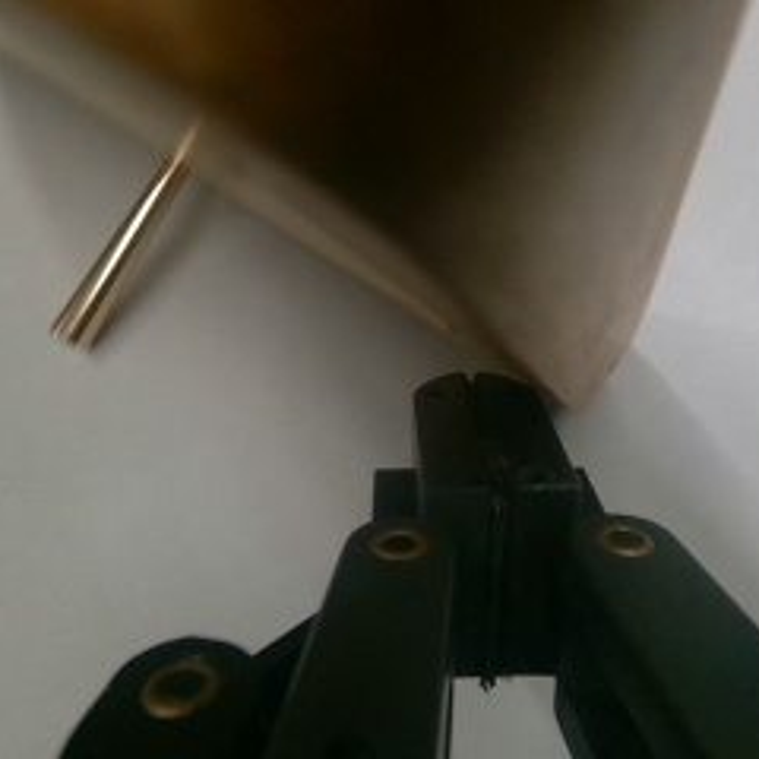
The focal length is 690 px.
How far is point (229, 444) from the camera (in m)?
0.13
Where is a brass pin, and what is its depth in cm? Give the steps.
Position in the image: (90, 308)
Endpoints: (66, 344), (191, 157)
Size in pixels = sqrt((191 - 66)**2 + (344 - 157)**2) = 225 px
Real size ~ 5.0 cm
Distance from the camera = focal length * real size / size in pixels = 690 * 5.0 / 225 = 15.3 cm
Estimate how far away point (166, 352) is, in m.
0.14
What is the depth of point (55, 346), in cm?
13.7
